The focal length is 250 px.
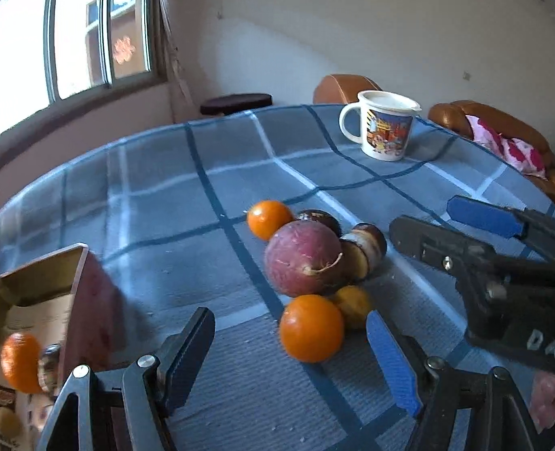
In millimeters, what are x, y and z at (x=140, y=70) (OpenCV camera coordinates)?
(-1186, -1358, 1601)

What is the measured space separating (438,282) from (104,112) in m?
1.792

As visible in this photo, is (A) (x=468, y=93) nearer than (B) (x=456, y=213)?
No

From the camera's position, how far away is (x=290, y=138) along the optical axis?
36.7 cm

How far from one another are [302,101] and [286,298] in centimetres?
246.5

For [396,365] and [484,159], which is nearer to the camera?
[396,365]

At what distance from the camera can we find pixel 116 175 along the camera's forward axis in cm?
28.7

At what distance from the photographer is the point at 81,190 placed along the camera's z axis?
0.265 m

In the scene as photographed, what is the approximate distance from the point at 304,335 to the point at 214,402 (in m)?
0.064

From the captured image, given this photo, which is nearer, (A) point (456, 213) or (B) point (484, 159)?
(A) point (456, 213)

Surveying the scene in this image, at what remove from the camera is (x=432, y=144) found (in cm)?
35.2

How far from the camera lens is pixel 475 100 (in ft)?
6.070

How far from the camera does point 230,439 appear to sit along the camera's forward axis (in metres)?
0.090

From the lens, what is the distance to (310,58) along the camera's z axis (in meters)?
1.966

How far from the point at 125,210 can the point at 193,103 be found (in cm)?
244.3

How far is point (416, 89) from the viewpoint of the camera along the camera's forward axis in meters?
1.977

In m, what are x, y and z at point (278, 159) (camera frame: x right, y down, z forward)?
(0.001, -0.092, 0.341)
